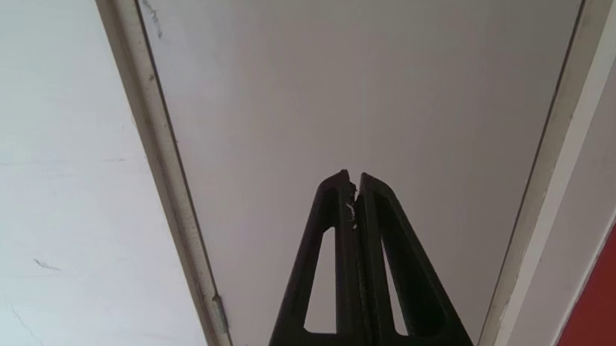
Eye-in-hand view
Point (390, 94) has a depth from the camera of 24 inches.
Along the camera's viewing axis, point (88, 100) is 23 inches out.
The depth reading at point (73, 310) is 33 inches.
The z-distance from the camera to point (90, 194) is 27 inches.
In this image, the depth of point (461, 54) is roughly 23 inches.
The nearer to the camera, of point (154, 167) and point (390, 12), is point (390, 12).
